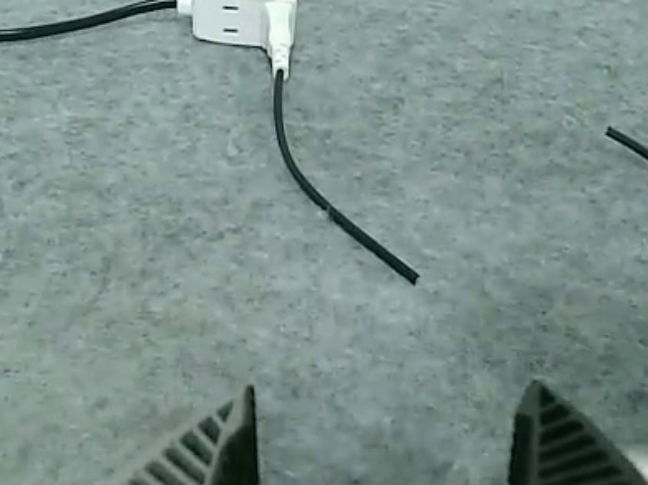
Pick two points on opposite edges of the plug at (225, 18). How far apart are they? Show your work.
True size: about 5.5 cm
Endpoints: (187, 15), (294, 24)
Size in pixels = sqrt((294 - 187)^2 + (24 - 15)^2) = 107 px
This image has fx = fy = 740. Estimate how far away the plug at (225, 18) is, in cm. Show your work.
Distance = focal length * true size / size in pixels = 740 * 5.5 / 107 = 38.0 cm
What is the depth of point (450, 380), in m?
0.253
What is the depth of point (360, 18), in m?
0.421
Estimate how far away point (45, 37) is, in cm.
36.2
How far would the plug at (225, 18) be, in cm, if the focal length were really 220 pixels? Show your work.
Distance = focal length * true size / size in pixels = 220 * 5.5 / 107 = 11.3 cm
